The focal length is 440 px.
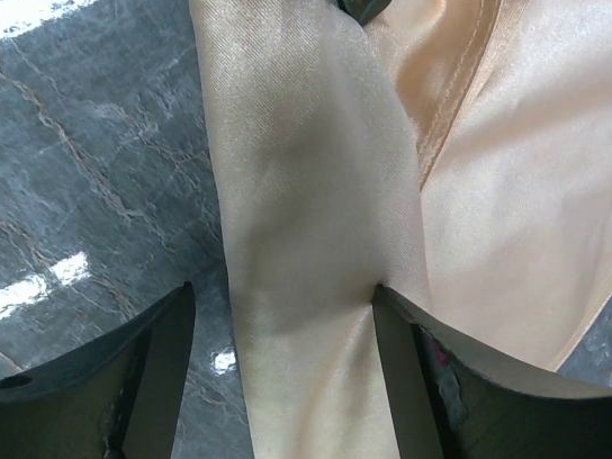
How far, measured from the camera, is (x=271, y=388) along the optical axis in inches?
6.53

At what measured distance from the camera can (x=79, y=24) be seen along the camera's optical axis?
0.389 feet

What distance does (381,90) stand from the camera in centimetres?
14.1

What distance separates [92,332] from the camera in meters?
0.145

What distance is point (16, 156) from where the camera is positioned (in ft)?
0.403

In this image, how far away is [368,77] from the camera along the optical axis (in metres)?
0.137

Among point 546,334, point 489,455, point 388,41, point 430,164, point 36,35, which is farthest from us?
point 546,334

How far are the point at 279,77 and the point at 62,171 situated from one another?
0.231ft

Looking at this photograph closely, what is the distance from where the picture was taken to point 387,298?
133 mm

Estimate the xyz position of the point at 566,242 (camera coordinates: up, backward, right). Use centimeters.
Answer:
(-0.6, -20.0, 11.6)

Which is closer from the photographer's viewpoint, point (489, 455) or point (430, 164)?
point (489, 455)

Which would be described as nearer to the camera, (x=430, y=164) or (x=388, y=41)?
(x=388, y=41)

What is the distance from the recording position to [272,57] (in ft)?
0.416

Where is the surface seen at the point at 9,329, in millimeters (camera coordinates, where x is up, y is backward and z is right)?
(-32, -136, -95)

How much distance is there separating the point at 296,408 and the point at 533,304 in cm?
11.9

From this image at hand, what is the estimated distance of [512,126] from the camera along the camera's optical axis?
0.567 feet

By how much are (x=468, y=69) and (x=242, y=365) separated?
0.135 metres

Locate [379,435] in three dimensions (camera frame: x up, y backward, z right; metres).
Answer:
(-0.086, -0.183, 0.031)

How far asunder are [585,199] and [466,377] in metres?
0.157

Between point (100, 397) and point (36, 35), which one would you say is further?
point (36, 35)

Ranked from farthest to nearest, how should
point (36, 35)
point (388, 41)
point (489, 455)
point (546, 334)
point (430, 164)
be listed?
point (546, 334)
point (430, 164)
point (388, 41)
point (36, 35)
point (489, 455)

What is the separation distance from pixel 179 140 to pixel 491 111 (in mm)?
115

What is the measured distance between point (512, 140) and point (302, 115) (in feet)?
0.299
